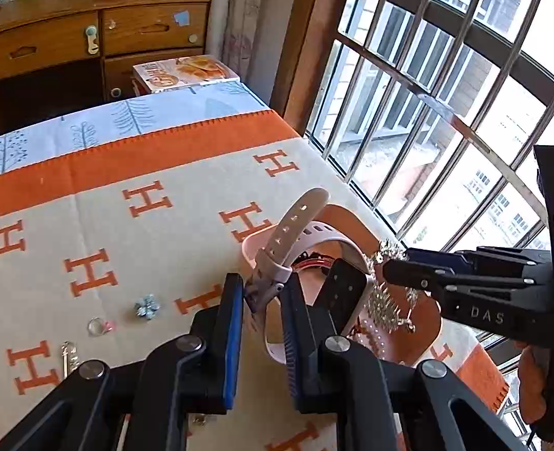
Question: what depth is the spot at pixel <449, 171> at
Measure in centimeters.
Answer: 61.3 centimeters

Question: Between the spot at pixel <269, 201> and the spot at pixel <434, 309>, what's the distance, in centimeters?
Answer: 21.6 centimeters

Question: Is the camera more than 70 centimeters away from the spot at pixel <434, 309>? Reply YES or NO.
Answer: NO

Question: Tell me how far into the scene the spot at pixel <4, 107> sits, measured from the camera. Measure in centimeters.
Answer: 68.2 centimeters

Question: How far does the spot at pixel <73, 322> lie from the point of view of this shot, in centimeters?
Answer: 22.7 centimeters

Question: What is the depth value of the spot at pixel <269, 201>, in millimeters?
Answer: 366 millimeters

